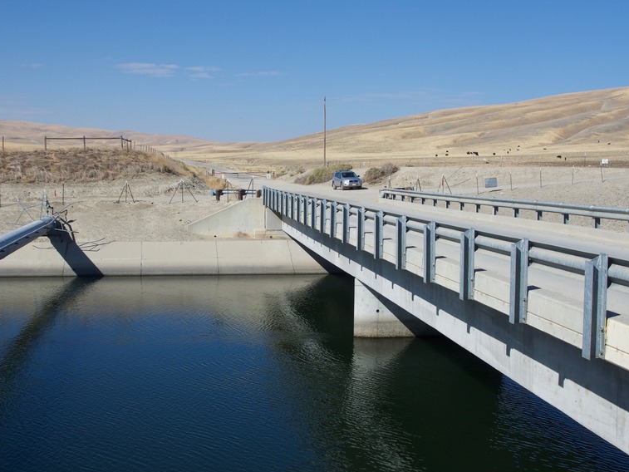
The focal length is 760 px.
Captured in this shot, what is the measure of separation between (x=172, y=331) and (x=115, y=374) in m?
5.20

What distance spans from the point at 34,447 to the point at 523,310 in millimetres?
10949

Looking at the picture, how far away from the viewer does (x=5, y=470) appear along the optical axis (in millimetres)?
14475

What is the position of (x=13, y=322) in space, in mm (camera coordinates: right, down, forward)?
(-11142, 3217, 28142)

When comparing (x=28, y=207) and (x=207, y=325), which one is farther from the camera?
(x=28, y=207)

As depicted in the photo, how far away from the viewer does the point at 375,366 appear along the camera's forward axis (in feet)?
71.4

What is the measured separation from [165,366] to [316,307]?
10223 millimetres

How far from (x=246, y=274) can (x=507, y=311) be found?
29752 millimetres

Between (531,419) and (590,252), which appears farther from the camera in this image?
(531,419)

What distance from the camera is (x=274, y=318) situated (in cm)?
2860

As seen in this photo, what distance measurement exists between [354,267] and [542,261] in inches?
507

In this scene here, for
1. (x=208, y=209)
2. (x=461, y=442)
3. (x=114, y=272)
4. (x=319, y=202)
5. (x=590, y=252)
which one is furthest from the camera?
(x=208, y=209)

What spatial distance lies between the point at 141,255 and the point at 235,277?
5.31m

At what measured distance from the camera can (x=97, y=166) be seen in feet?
190

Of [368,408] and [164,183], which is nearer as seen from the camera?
[368,408]

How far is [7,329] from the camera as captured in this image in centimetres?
2700

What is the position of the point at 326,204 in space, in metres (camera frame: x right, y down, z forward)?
(0.36, -0.97, 23.62)

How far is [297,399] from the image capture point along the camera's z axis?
18832 millimetres

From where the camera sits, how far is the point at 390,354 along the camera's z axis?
2302 cm

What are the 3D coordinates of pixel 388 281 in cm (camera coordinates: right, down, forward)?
(175, 108, 1810)

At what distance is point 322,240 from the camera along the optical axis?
87.5 ft

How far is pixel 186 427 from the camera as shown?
54.6 feet

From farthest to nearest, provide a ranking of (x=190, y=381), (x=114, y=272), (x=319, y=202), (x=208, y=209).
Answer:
(x=208, y=209), (x=114, y=272), (x=319, y=202), (x=190, y=381)
